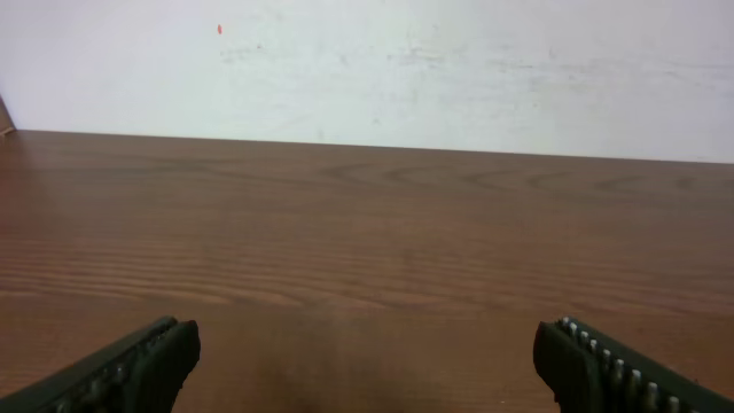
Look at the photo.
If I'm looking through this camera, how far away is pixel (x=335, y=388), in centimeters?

It's about 25.9 centimeters away.

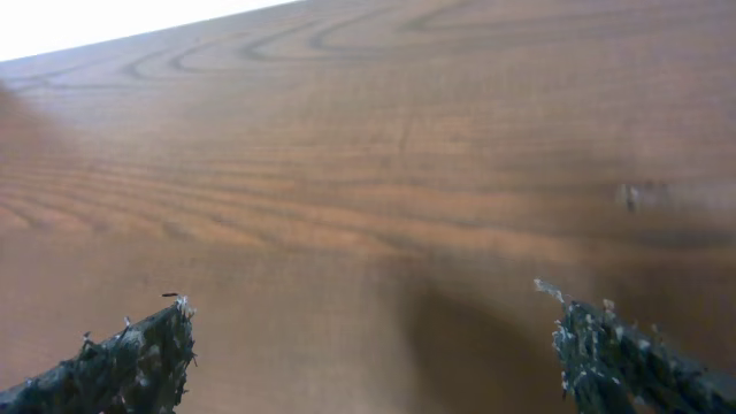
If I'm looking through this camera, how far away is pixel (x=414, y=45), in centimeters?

It's about 33.7 centimeters away.

